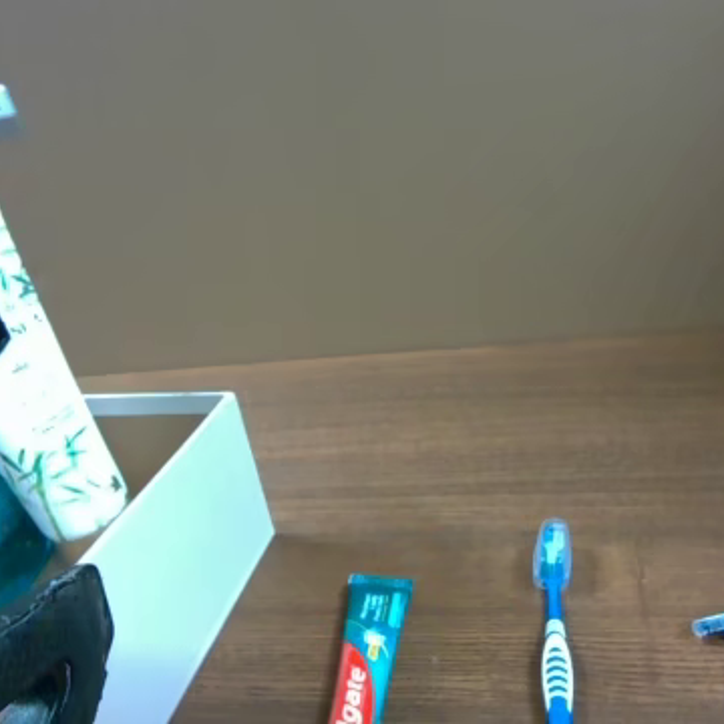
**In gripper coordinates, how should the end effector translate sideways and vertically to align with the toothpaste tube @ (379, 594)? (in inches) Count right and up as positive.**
(-1.3, -7.0)

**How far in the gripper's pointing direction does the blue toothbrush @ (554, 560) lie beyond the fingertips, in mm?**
188

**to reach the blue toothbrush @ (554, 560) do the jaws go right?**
yes

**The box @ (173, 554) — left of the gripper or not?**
yes

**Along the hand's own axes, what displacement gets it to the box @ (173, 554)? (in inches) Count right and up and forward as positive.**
(-4.9, -5.3, 6.4)

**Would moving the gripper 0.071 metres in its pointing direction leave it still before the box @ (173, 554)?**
yes

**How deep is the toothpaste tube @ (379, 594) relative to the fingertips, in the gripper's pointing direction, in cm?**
18.3

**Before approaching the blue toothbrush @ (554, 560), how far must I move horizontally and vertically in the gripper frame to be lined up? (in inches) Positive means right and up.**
(2.3, -6.3)

